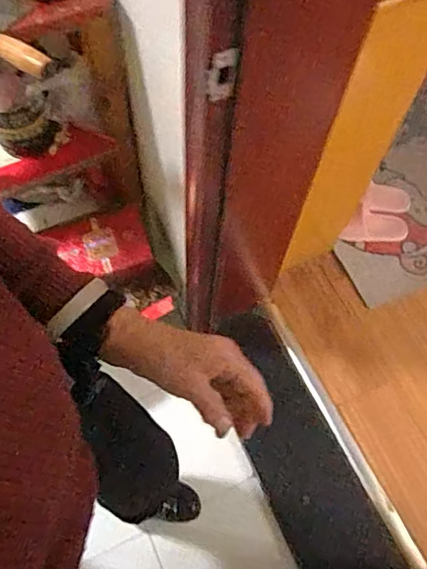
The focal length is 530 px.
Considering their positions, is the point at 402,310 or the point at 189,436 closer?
the point at 189,436

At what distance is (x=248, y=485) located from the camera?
135.1 cm

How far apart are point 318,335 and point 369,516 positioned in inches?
18.22

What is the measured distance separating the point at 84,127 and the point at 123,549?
0.971 m

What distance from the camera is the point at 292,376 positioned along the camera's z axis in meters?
1.460

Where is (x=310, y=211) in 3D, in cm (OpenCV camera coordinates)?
(27.1, -20.6, 149.9)

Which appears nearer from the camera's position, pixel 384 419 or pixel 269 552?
pixel 269 552

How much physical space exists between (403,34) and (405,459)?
99.6 cm

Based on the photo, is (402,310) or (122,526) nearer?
(122,526)

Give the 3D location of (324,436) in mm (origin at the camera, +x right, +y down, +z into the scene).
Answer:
(285, 391, 1393)

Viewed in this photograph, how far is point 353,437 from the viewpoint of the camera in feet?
4.572

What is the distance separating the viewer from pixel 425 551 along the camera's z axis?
125.5 centimetres

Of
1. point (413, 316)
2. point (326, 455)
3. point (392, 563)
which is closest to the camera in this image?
point (392, 563)

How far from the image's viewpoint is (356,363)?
4.806 feet

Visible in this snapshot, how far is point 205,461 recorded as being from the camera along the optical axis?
1371 mm

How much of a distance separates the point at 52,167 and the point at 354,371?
36.95 inches

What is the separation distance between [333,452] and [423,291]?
0.547 m

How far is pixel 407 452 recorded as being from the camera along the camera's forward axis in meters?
1.383

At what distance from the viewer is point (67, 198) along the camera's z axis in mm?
1252

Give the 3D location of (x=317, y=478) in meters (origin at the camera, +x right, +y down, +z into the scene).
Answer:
(0.258, 0.484, 1.351)

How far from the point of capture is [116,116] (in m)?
1.027

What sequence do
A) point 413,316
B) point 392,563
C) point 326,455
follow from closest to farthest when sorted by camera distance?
point 392,563 → point 326,455 → point 413,316

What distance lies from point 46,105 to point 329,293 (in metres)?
0.941
